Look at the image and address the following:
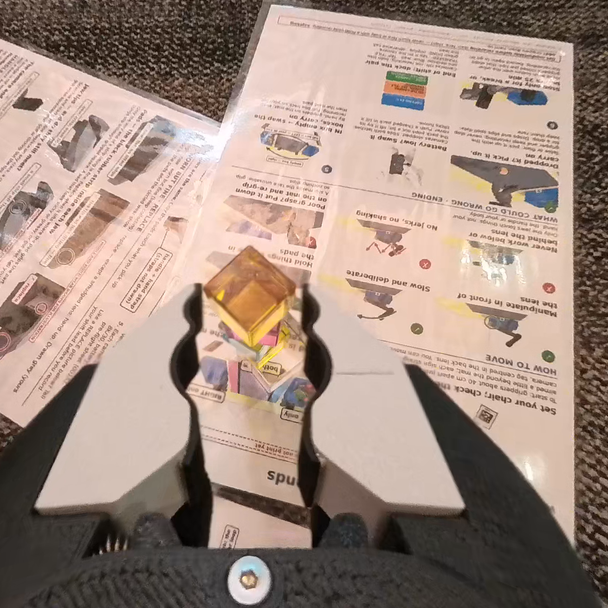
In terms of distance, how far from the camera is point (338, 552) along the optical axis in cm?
5.2

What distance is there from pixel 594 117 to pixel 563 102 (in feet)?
0.09

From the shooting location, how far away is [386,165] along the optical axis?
12.92 inches

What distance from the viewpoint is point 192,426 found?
0.243 feet

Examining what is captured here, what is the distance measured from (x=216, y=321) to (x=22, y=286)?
154 millimetres

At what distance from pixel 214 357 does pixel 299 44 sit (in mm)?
307

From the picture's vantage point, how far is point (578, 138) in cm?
35.4

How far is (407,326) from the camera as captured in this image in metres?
0.28

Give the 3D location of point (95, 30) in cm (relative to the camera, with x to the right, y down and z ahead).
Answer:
(-21.0, -26.9, 35.7)

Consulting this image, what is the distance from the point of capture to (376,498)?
0.06 meters

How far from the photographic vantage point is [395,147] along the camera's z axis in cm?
33.5

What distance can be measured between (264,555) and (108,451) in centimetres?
3.6

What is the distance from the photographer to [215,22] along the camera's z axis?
37.2 centimetres

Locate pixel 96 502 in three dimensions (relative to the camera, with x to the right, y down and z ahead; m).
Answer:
(-0.036, 0.034, 0.057)

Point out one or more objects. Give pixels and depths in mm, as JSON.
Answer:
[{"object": "yellow cube", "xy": [248, 297], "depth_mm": 130}]
